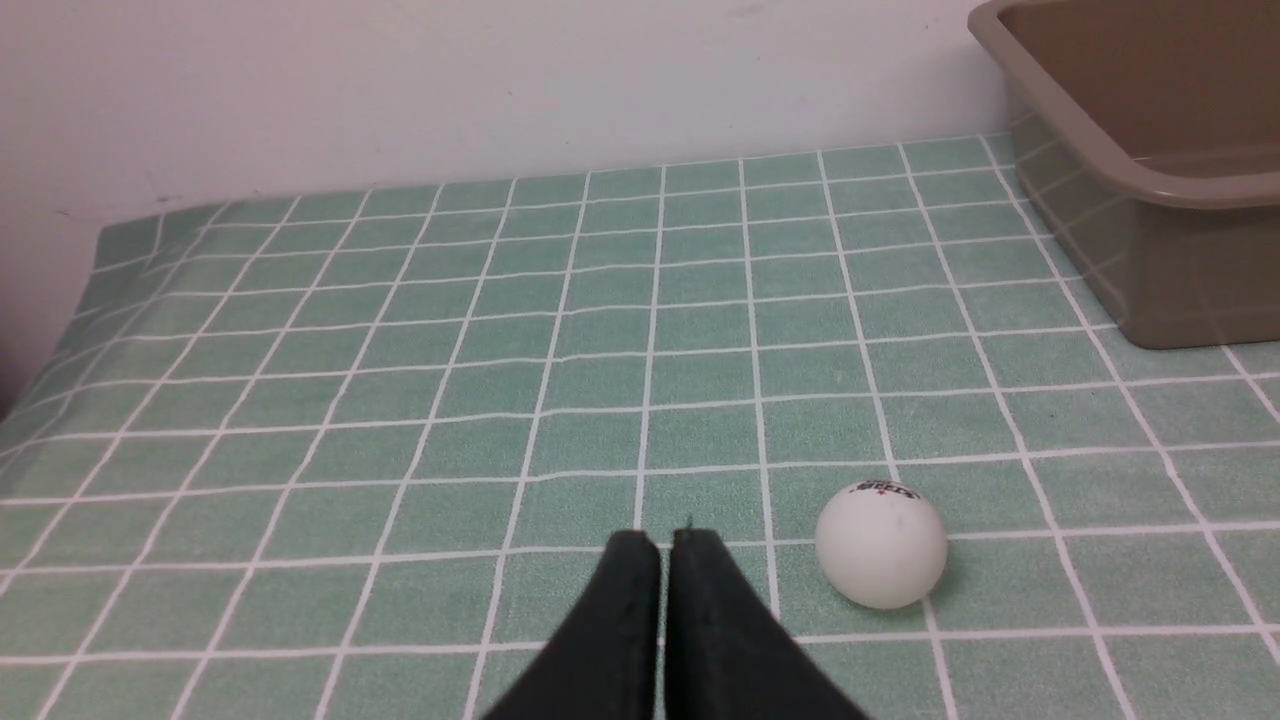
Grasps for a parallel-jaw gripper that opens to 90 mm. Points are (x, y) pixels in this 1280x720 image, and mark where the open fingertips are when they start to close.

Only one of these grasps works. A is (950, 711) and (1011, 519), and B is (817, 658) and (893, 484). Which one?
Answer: B

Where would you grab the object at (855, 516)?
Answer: [[751, 519], [1020, 620]]

